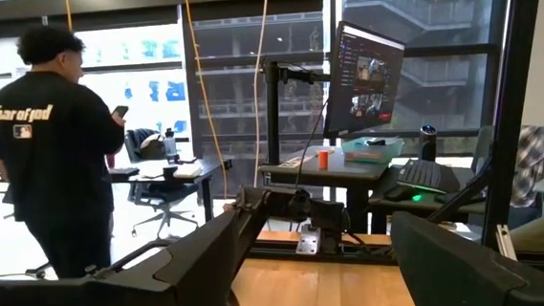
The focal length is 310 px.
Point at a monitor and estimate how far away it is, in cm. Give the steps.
Position in the image: (367, 54)
Opposite edges: (355, 131), (371, 32)
Size in the image = √((371 - 355)² + (131 - 32)²) = 100 px
Actual size ≈ 36.6 cm
Distance from the camera = focal length × actual size / size in the image = 310 × 36.6 / 100 = 113.5 cm
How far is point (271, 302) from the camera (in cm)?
61.1
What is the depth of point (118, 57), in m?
3.591
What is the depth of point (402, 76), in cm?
332.4
